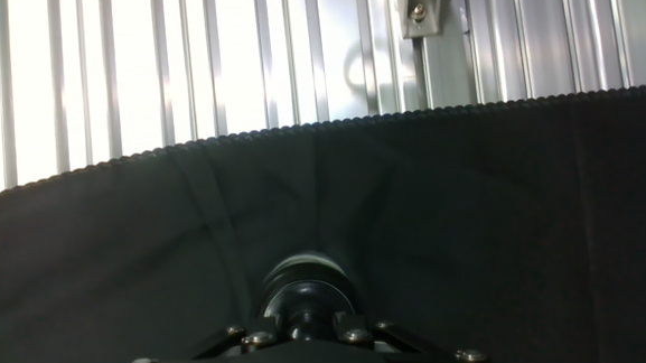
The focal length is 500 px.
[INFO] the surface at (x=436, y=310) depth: 15 in
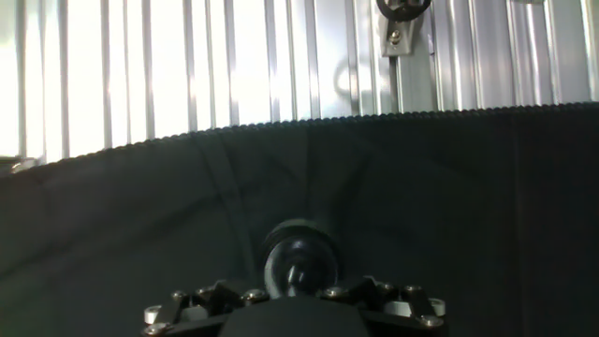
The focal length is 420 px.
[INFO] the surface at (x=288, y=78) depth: 16 in
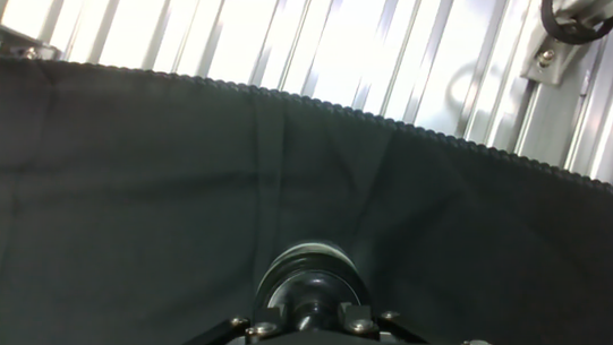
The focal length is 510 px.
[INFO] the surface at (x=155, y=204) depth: 15 in
